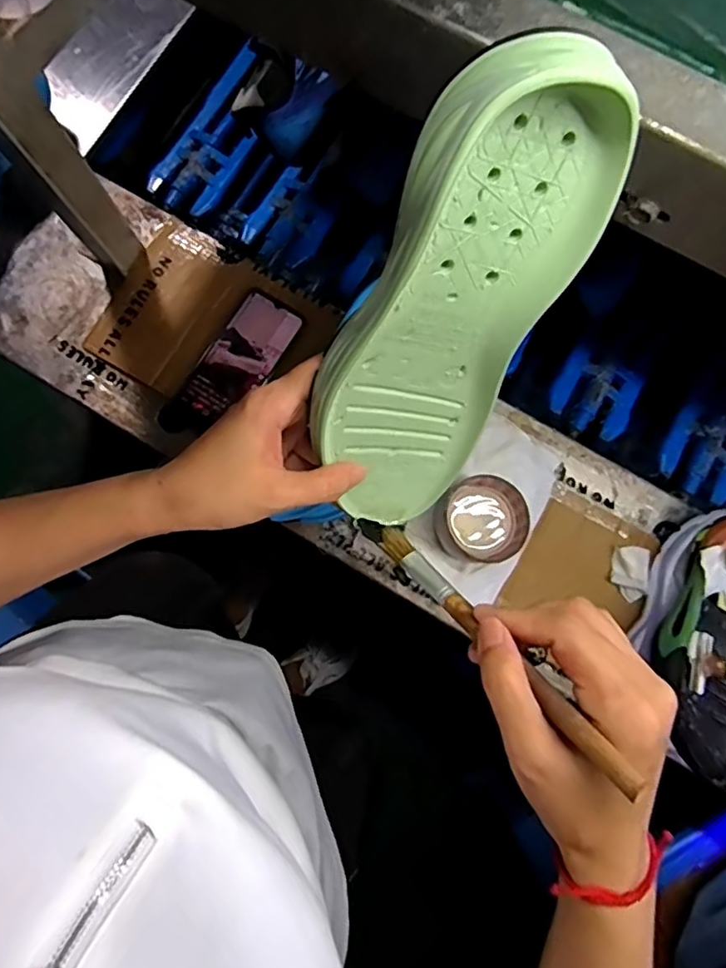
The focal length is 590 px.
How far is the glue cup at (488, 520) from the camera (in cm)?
58.6
